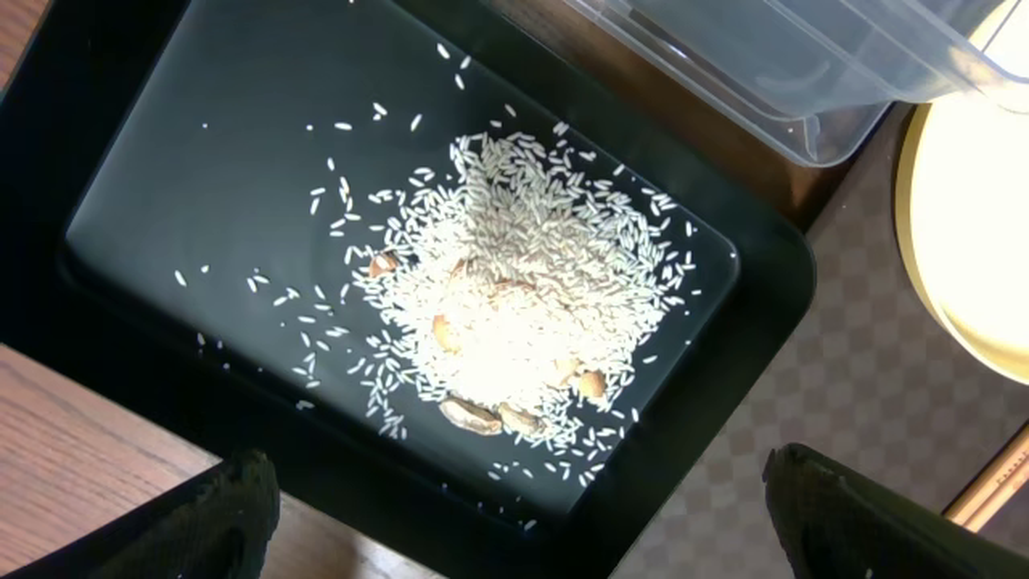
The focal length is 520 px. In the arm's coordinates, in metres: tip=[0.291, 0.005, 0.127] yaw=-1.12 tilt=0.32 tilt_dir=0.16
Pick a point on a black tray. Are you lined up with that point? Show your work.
Black tray: pixel (81, 322)
Going straight down, the gripper lands at: (488, 323)
Gap right in the picture ≈ -0.161 m
Gap up in the picture ≈ 0.002 m
Picture right, in the arm's axes = (cos(yaw), sin(yaw)) = (cos(-1.12), sin(-1.12)) = (0.436, -0.900)
Picture up, in the arm's axes = (-sin(yaw), cos(yaw)) = (0.900, 0.436)
Move = gap right · picture right + gap up · picture up = -0.161 · (0.436, -0.900) + 0.002 · (0.900, 0.436) = (-0.068, 0.146) m
New position = tip + move = (0.291, 0.005) + (-0.068, 0.146) = (0.223, 0.151) m
Length of the move = √((-0.068)² + 0.146²) = 0.161 m
Lined up (within 0.02 m)? 0.161 ≥ 0.02, so no
